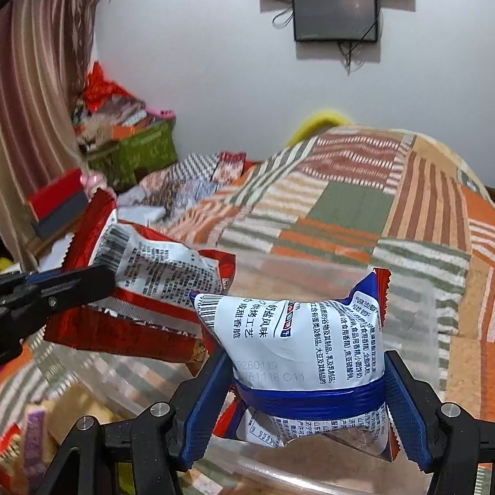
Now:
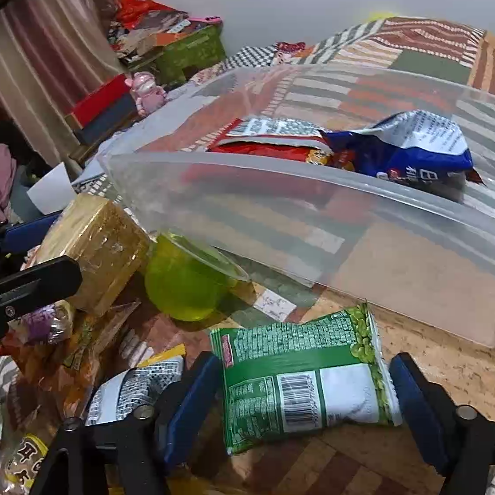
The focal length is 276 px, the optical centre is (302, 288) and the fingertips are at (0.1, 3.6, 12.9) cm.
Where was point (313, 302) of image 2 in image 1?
[235, 485]
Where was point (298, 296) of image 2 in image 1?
[223, 480]
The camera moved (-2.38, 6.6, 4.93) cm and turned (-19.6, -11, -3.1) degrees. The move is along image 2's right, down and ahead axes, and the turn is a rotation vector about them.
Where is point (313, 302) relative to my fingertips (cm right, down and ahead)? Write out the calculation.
Same point in image 1: (235, 485)
Lens distortion: too large to triangulate
Depth by eye ≈ 13.9 cm
Right of the camera = (x − centre x) × depth ÷ focal length = (313 − 302) × 13.9 ÷ 276 = 0.6 cm
Down from the camera = (y − centre y) × depth ÷ focal length = (302 − 288) × 13.9 ÷ 276 = 0.7 cm
Offset = (right, down, depth) − fingertips = (0.6, 0.7, 13.9) − (0.1, 3.6, 12.9) = (0.5, -2.9, 1.0) cm
Between the fingers? no
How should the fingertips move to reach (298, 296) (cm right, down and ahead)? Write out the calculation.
Same point in image 1: (223, 480)
Lens distortion: too large to triangulate
Depth by eye ≈ 14.2 cm
Right of the camera = (x − centre x) × depth ÷ focal length = (298 − 302) × 14.2 ÷ 276 = -0.2 cm
Down from the camera = (y − centre y) × depth ÷ focal length = (296 − 288) × 14.2 ÷ 276 = 0.4 cm
Offset = (right, down, depth) − fingertips = (-0.2, 0.4, 14.2) − (0.1, 3.6, 12.9) = (-0.3, -3.2, 1.3) cm
Between the fingers? no
